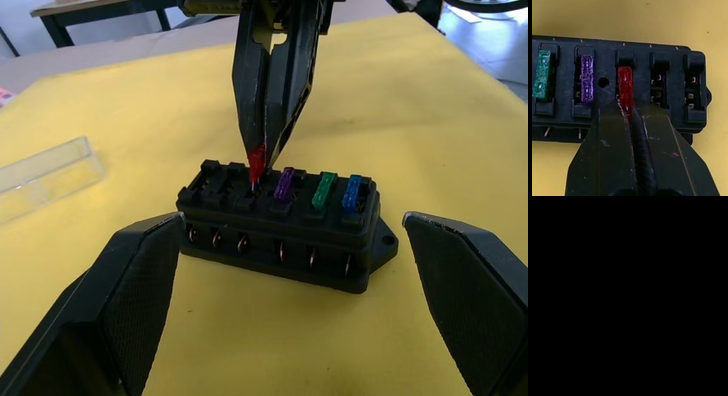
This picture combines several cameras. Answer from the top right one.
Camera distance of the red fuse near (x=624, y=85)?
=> 10.8 centimeters.
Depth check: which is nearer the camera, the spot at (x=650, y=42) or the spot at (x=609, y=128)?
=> The spot at (x=609, y=128).
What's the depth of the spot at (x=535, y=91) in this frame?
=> 10.6 centimeters.
